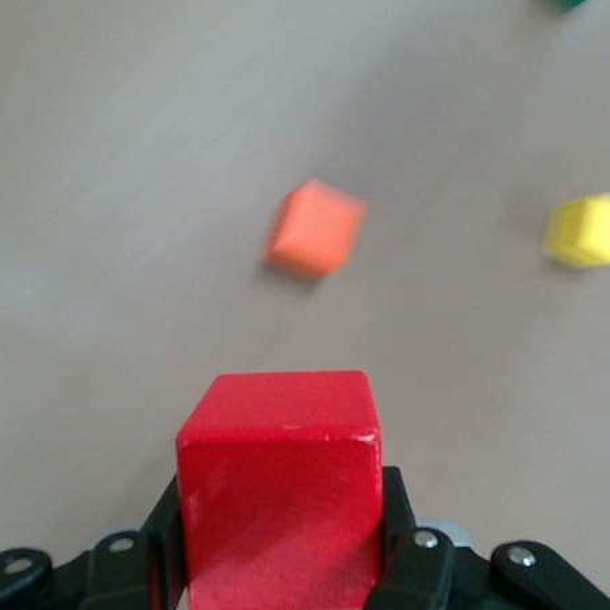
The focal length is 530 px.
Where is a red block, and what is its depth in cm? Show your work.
Pixel: (277, 448)
Edge pixels: (181, 496), (381, 490)
Apparent size = √((381 - 181)² + (496 - 490)²) = 200 px
True size ≈ 4.8 cm
Depth = focal length × true size / apparent size = 530 × 4.8 / 200 = 12.7 cm
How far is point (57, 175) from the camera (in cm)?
36.4
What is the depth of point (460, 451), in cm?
46.5
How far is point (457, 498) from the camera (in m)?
0.46
